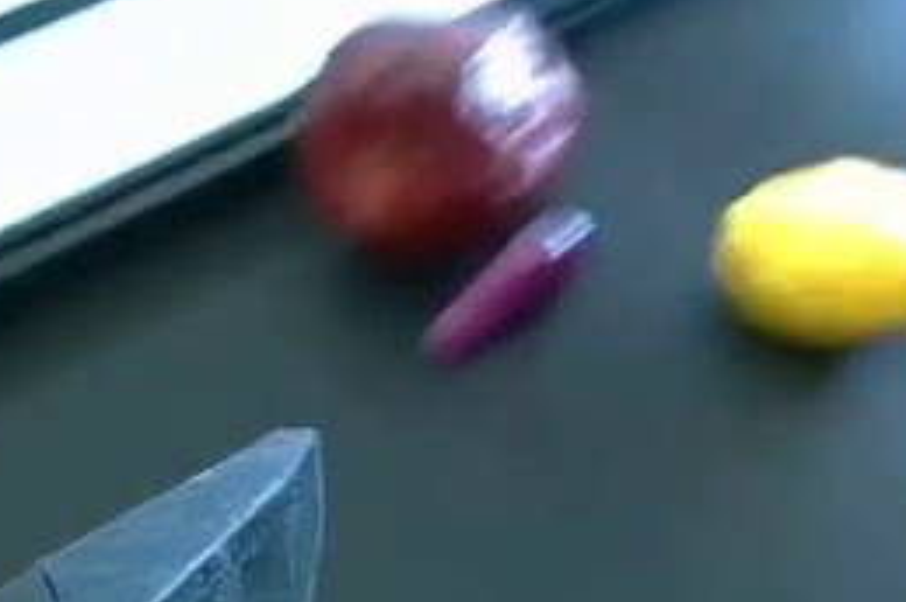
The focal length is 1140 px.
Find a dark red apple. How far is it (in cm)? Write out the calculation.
Location: (442, 117)
Edge pixels: (295, 149), (577, 125)
Size in pixels = √((577 − 295)² + (149 − 125)²) = 283 px
True size ≈ 8.8 cm
Depth = focal length × true size / size in pixels = 1140 × 8.8 / 283 = 35.4 cm
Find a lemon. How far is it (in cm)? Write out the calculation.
Location: (844, 257)
Edge pixels: (811, 166), (873, 337)
Size in pixels = √((873 − 811)² + (337 − 166)²) = 182 px
True size ≈ 5.6 cm
Depth = focal length × true size / size in pixels = 1140 × 5.6 / 182 = 35.1 cm
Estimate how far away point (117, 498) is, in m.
0.323
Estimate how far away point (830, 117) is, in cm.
42.7
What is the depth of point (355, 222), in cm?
33.7
